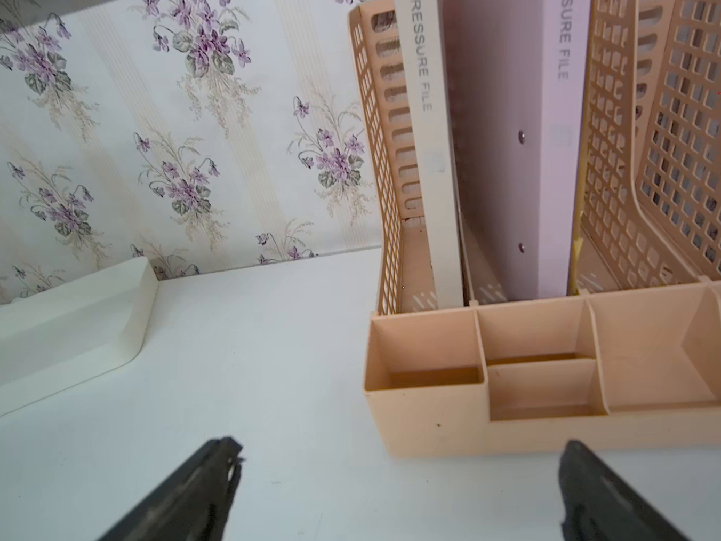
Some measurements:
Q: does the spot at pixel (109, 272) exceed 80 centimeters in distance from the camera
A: No
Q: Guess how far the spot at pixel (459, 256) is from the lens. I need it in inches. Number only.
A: 10.0
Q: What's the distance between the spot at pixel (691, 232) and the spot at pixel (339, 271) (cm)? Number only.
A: 40.5
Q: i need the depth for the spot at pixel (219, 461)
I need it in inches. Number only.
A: 3.9
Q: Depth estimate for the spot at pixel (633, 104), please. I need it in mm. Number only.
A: 293
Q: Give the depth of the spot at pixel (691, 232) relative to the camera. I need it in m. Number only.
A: 0.347
